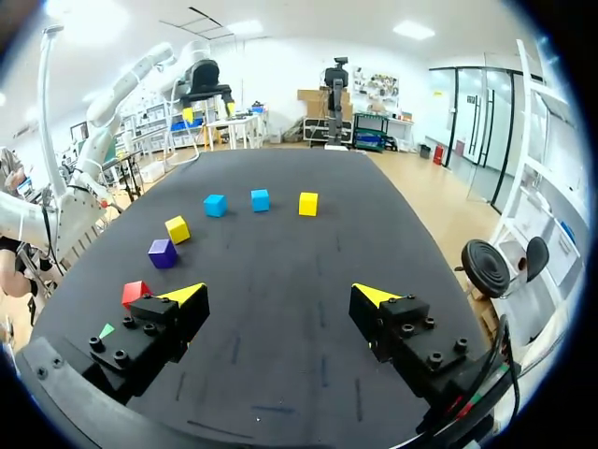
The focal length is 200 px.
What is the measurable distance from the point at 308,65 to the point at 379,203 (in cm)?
430.6

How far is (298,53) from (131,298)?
4.654 meters

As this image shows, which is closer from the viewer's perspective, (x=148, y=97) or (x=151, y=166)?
(x=151, y=166)

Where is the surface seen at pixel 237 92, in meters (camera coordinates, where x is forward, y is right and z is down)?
(3.621, -1.065, -2.751)

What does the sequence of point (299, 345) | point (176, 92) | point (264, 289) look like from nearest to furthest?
point (299, 345), point (264, 289), point (176, 92)

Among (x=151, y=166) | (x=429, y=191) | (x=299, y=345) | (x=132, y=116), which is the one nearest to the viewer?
(x=299, y=345)

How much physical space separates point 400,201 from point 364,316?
0.382 metres

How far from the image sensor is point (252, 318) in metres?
0.186

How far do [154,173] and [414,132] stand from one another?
552.8 centimetres

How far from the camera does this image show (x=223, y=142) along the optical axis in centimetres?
392.1

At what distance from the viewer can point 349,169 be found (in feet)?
1.769

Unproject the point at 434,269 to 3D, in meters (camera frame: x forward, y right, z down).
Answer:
(0.223, 0.216, 0.077)

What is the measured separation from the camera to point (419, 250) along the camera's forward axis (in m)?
0.259

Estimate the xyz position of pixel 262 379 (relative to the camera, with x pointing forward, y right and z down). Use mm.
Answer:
(130, -21, 143)

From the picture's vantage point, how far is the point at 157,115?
3.759 metres

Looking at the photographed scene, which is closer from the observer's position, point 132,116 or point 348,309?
point 348,309

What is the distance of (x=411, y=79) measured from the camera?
3.074 meters

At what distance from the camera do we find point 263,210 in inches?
14.24

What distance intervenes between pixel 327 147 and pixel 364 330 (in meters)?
2.684

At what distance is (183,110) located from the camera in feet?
1.177

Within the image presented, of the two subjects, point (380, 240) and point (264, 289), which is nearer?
point (264, 289)

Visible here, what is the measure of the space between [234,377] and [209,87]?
1.825 ft

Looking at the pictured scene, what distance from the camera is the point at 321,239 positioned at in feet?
0.955
